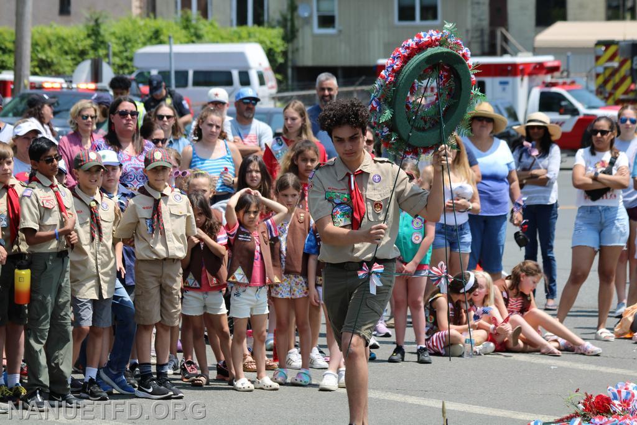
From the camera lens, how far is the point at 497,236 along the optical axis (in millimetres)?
20266

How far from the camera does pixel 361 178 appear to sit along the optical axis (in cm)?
1241

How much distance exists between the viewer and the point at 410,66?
1199cm

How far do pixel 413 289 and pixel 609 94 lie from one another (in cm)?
4308

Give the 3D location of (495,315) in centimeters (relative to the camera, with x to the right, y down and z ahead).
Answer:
(163, 95, 1817)

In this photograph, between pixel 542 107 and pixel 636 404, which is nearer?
pixel 636 404

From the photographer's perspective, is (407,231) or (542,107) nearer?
(407,231)

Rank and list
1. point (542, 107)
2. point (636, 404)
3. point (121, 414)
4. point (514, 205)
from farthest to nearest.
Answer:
point (542, 107) → point (514, 205) → point (121, 414) → point (636, 404)

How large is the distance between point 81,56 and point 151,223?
2499 inches

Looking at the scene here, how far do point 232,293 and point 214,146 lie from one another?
363 centimetres

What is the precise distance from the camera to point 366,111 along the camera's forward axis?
12.4 metres

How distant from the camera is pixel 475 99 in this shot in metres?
12.6

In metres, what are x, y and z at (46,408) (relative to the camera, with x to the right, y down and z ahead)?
(-1.89, 1.37, 13.75)

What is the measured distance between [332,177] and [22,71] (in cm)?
3048

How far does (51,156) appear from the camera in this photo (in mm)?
14078

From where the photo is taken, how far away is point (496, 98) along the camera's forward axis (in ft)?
201

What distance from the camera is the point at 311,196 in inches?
491

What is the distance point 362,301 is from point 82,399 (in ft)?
10.2

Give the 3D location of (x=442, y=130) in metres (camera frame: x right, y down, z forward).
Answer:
(0.75, -0.49, 11.97)

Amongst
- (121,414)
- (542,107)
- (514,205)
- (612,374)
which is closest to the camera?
(121,414)

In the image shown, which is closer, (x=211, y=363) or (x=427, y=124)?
(x=427, y=124)

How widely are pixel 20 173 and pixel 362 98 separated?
5716 cm

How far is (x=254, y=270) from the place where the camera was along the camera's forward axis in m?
15.7
